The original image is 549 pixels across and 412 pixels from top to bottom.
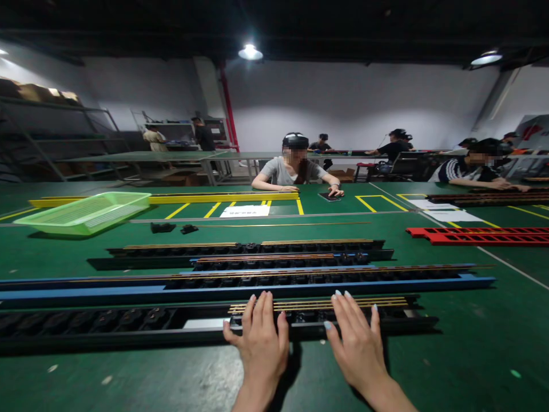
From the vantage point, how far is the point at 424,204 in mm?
921

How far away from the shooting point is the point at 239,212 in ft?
3.138

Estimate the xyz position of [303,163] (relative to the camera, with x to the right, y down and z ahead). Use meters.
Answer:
(0.230, -0.435, 1.367)

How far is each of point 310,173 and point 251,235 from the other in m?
0.997

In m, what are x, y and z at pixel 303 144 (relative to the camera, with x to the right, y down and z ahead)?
(0.205, -0.564, 1.212)

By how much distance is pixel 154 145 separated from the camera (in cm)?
712.2

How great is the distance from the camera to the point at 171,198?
109.1 centimetres

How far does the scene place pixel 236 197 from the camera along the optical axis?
105.7 cm

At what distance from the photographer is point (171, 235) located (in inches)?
31.89

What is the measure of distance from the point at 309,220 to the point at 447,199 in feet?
2.935

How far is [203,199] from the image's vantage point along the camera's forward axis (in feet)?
3.616

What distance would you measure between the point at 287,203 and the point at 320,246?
0.538m

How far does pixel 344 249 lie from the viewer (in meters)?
0.523

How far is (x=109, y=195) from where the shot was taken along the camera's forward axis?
120.9 cm

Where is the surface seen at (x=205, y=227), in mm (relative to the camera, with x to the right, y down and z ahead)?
(-294, 125, 842)

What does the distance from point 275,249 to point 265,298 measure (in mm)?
206

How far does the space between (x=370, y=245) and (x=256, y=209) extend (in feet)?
2.038
